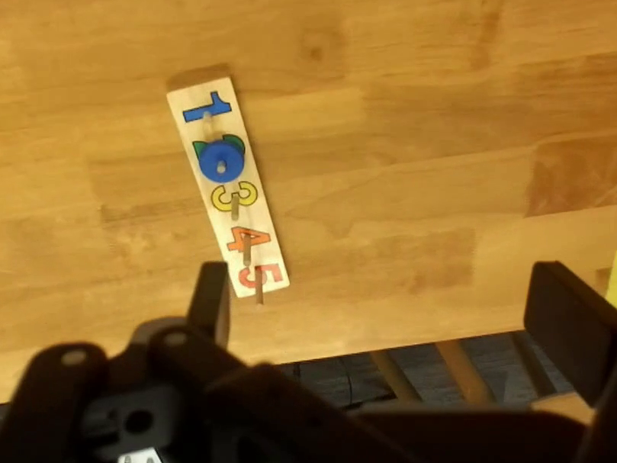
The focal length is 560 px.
distance from camera to the blue disk at pixel (209, 159) (cm)?
=> roughly 46.4 centimeters
Hey, which is nearer the camera, the point at (409, 137) or the point at (99, 422)?
=> the point at (99, 422)
How far off is the point at (378, 20) from whoever took this picture (cm)?
=> roughly 43.9 centimeters
Are the camera and the point at (237, 70) separated by more than 89 centimeters? (yes/no)
=> no
